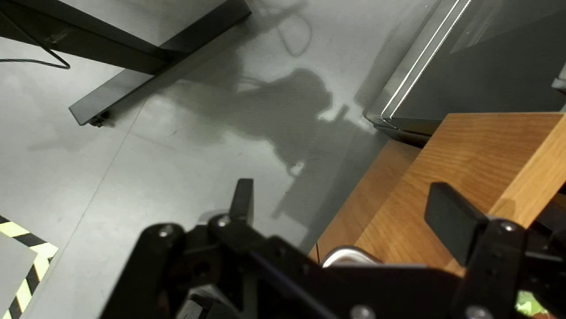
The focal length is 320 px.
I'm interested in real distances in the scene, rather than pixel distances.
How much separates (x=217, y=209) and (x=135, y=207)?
0.279m

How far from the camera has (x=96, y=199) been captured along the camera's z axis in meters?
1.087

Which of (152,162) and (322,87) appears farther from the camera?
(152,162)

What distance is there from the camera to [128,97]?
1.034 metres

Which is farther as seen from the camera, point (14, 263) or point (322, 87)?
point (14, 263)

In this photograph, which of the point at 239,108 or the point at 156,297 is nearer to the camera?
the point at 156,297

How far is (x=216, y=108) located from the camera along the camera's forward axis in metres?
1.022

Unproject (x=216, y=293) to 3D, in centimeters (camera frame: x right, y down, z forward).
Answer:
(-2.4, 4.7, 11.5)

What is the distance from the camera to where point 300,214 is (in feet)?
3.470

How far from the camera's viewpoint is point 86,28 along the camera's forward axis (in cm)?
54.2

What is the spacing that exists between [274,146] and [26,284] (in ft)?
3.283

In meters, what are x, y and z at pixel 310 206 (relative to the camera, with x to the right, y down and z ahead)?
(0.088, 0.153, 1.051)

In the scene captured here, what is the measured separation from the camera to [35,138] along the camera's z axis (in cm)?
106.1

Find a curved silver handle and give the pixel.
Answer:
[347, 253]

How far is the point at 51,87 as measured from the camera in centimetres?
103.6

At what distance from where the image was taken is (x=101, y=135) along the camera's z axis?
1055 mm

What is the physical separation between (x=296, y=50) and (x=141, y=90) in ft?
1.657

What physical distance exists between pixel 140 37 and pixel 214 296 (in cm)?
84.1
